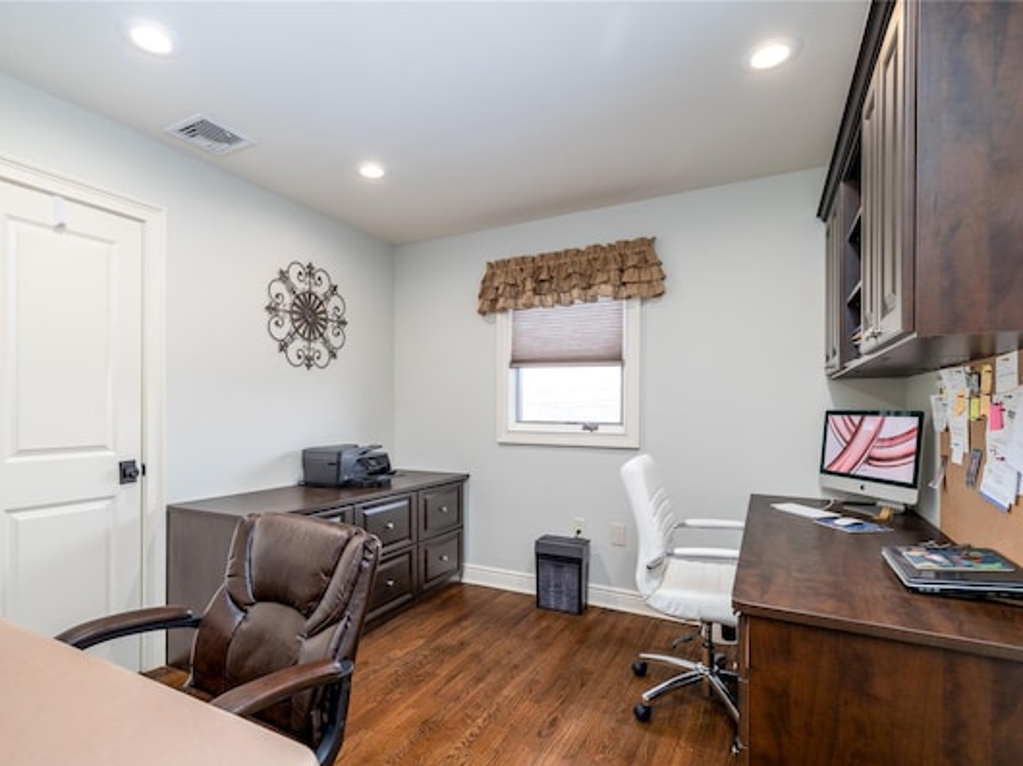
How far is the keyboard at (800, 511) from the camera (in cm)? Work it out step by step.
Edges: (772, 503), (836, 516)
Real size: about 30.9 cm
Apparent size = sqrt((836 - 772)^2 + (516 - 503)^2) = 65 px
Focal length: about 540 px
Depth = focal length * real size / apparent size = 540 * 30.9 / 65 = 256.7 cm
